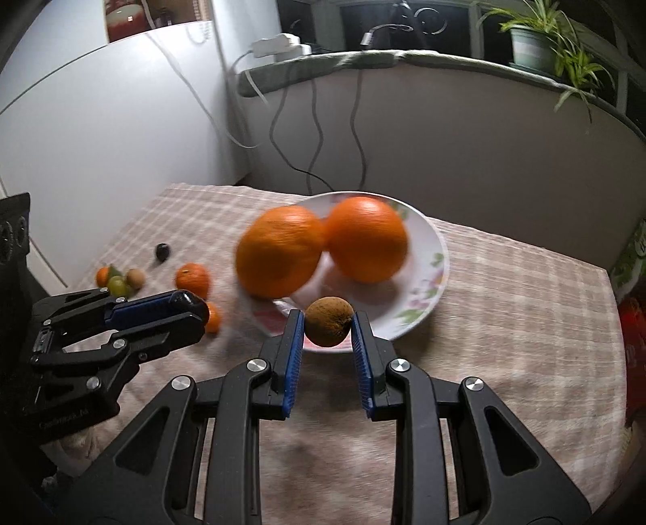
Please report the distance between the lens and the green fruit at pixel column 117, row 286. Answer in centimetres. I'd estimate 22.9 cm.
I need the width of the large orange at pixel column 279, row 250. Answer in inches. The large orange at pixel column 279, row 250: about 2.8 in.
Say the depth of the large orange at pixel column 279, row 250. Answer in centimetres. The depth is 15.1 cm.
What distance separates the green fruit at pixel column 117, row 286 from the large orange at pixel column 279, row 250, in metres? About 0.247 m apart.
